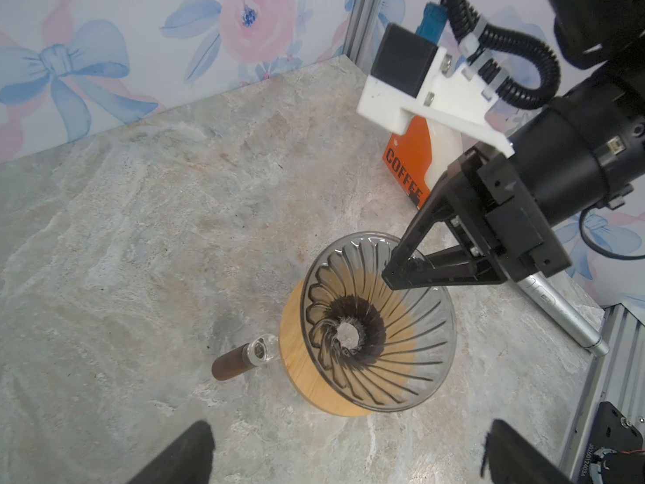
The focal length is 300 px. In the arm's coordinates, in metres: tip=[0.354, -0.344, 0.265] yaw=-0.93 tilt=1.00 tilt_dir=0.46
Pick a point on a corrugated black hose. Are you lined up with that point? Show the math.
Corrugated black hose: pixel (529, 43)
Where the gripper would land if it went straight down: (280, 440)
Gap right in the picture ≈ 0.087 m
Gap up in the picture ≈ 0.170 m
Picture right, in the arm's axes = (cos(yaw), sin(yaw)) = (cos(-0.93), sin(-0.93)) = (0.598, -0.802)
Picture up, in the arm's axes = (-sin(yaw), cos(yaw)) = (0.802, 0.598)
Move = gap right · picture right + gap up · picture up = 0.087 · (0.598, -0.802) + 0.170 · (0.802, 0.598) = (0.188, 0.032) m
Goal = tip + move = (0.354, -0.344) + (0.188, 0.032) = (0.542, -0.312) m
Distance to move = √(0.188² + 0.032²) = 0.191 m
Lined up (within 0.02 m)? 0.191 ≥ 0.02, so no
